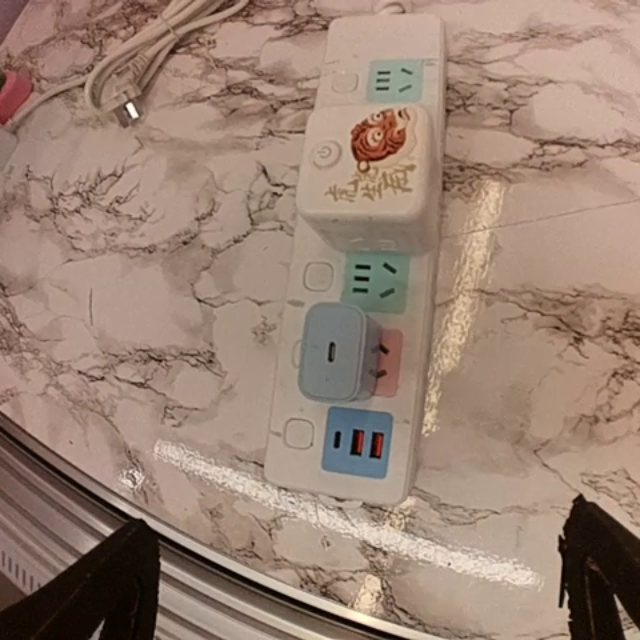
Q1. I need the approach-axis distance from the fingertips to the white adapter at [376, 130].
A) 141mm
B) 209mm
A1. A

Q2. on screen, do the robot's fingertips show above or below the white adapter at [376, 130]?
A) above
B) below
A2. B

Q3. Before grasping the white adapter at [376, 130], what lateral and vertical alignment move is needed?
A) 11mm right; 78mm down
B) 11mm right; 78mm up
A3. B

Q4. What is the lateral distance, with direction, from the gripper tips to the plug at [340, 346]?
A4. 4mm left

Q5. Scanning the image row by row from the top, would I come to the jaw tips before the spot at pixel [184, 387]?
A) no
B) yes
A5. A

